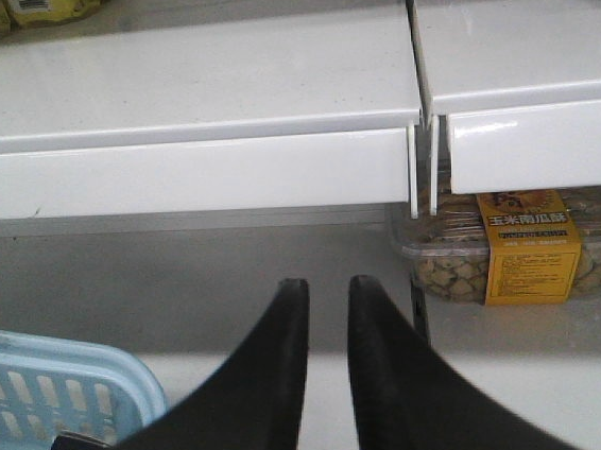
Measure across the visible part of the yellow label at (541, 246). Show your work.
Real size ≈ 7.1 cm
Edge pixels: (489, 251), (580, 243)
Size in pixels = √((580 - 489)² + (251 - 243)²) = 91 px
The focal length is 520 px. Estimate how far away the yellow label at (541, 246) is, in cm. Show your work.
Distance = focal length · real size / size in pixels = 520 · 7.1 / 91 = 40.6 cm
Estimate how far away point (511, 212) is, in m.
0.47
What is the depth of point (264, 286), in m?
0.57
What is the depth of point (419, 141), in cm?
20.0
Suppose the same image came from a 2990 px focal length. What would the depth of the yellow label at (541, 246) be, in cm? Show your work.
Distance = focal length · real size / size in pixels = 2990 · 7.1 / 91 = 233.3 cm
